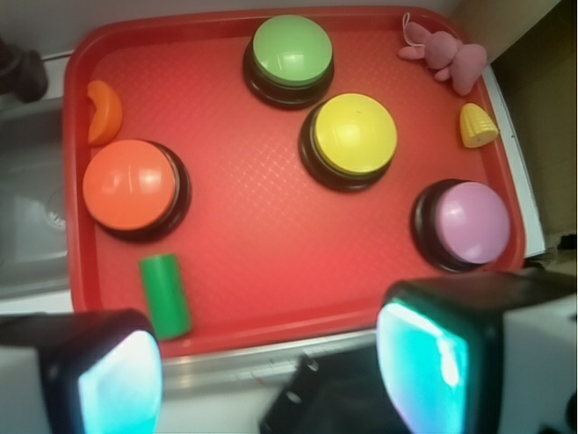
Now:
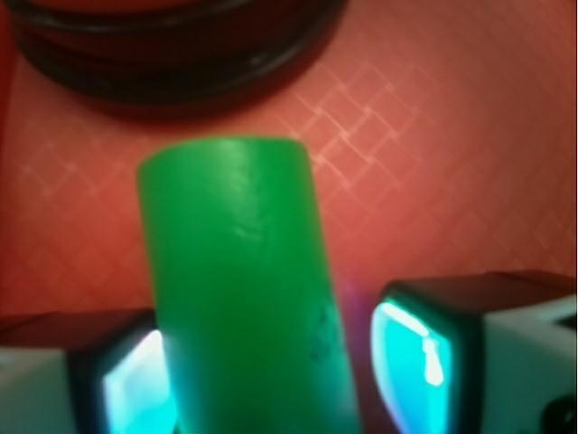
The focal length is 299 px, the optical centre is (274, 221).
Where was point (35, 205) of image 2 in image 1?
[110, 266]
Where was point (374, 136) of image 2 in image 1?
[201, 238]
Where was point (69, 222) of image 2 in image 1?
[120, 269]
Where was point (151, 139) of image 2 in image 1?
[141, 245]
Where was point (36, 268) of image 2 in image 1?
[112, 283]
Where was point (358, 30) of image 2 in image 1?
[196, 207]
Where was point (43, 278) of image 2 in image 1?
[114, 285]
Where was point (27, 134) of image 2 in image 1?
[104, 246]
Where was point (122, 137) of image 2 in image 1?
[133, 245]
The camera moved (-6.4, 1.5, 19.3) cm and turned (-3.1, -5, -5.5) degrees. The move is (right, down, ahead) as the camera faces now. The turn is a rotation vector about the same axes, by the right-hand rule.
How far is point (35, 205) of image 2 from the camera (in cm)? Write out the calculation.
In image 1: (110, 266)
Lens distortion: too large to triangulate
Estimated depth ≈ 6.4 cm
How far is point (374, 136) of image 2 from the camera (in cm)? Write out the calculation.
In image 1: (201, 238)
Lens distortion: small
Without the rotation = (201, 238) rotated by (3.1, 5, 5.5) degrees = (228, 216)
Disparity in x = 228 - 374 = -146 px
Pixels from centre = 228 - 274 = -46 px
Depth = (focal length × move right - pixels from centre × move ahead) / disparity = (299 × (-6.4) - (-46) × 19.3) / (-146) = (-1913.6 - (-887.8)) / (-146) = -1025.8 / (-146) = 7.0 cm
